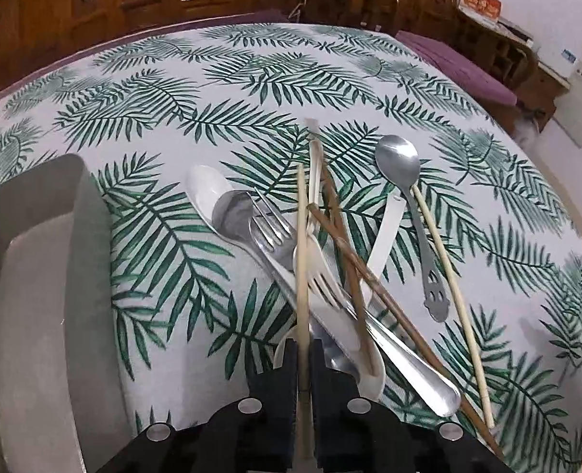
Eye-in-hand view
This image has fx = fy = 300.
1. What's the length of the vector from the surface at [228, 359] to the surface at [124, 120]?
262 mm
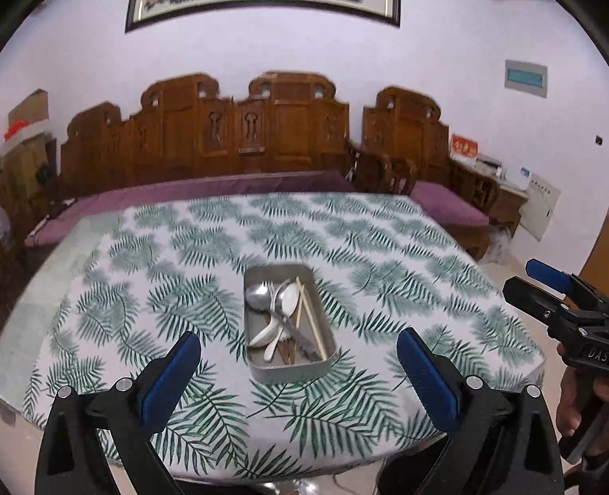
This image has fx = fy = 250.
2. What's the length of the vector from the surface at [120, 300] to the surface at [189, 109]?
1281 mm
